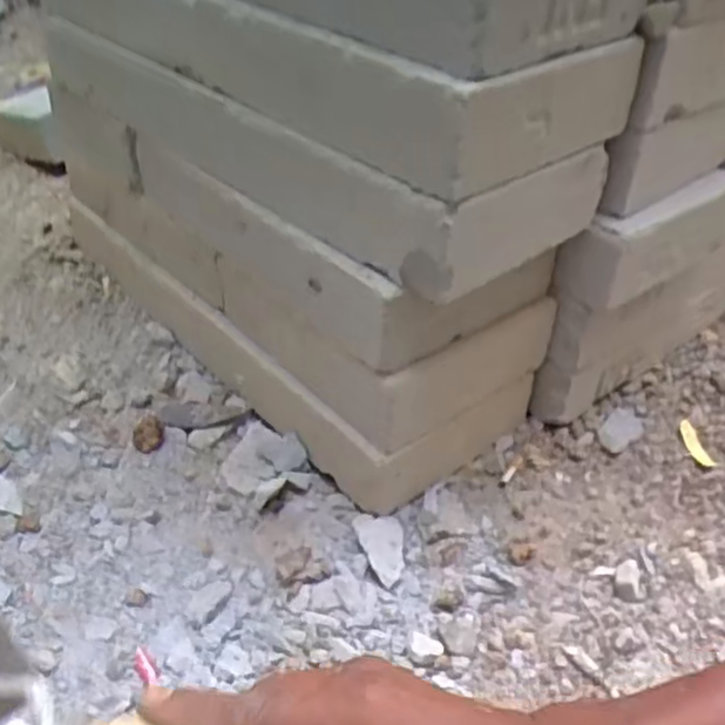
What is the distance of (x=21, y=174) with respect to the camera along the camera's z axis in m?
1.05

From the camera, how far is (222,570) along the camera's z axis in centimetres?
61.4

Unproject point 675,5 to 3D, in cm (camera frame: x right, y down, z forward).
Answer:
(20.1, -23.0, 49.0)

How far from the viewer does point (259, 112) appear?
0.58 m

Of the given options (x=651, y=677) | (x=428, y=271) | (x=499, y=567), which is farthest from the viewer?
(x=499, y=567)

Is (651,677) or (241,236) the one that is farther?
(241,236)

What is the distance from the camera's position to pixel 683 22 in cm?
50.9

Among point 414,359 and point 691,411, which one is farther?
point 691,411

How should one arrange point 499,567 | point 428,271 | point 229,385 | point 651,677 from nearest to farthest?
point 428,271 → point 651,677 → point 499,567 → point 229,385

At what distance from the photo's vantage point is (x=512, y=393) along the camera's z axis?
0.70m

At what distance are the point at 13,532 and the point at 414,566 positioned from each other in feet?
1.09

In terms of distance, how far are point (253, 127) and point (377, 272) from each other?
158 millimetres

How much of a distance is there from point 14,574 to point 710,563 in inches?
22.55

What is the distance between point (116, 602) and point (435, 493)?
27.0 centimetres

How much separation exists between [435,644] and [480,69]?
1.300 ft

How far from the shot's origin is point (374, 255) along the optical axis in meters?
0.54

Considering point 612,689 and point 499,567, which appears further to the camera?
point 499,567

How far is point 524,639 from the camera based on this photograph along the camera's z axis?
0.57 m

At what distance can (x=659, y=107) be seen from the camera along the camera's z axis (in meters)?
0.56

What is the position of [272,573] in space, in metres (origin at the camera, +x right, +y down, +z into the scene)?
(-0.073, 0.171, 0.617)

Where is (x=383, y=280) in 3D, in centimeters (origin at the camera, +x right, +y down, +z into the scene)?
(1.4, -5.7, 53.5)

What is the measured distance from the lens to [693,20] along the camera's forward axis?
0.52m

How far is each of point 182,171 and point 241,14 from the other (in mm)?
168
